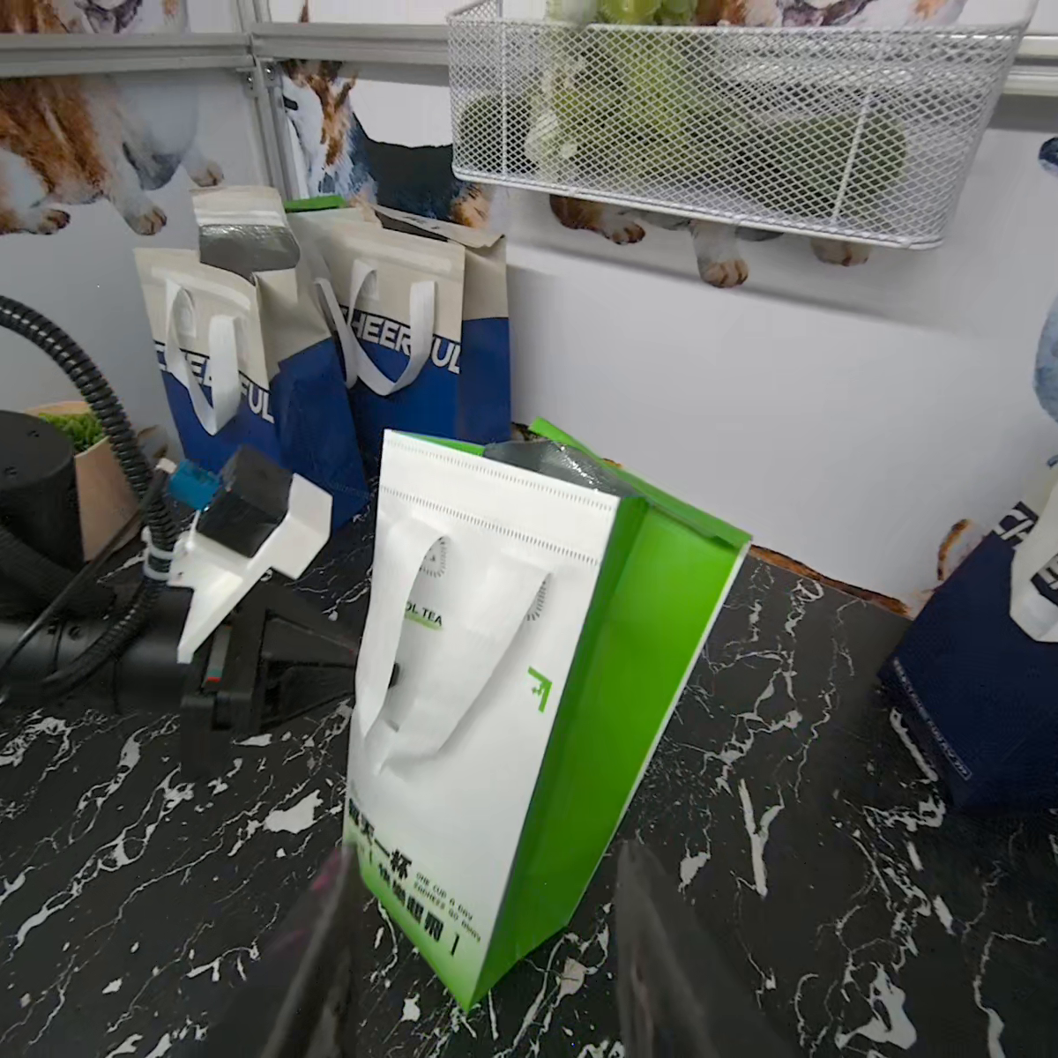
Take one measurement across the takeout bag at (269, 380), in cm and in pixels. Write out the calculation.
Real size ~ 19.5 cm
Edge pixels: (168, 402), (341, 365)
Size in pixels = sqrt((341 - 168)**2 + (402 - 365)**2) = 177 px
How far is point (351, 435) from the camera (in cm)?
66.0
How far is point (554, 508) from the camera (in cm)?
21.8
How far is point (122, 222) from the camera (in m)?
0.684
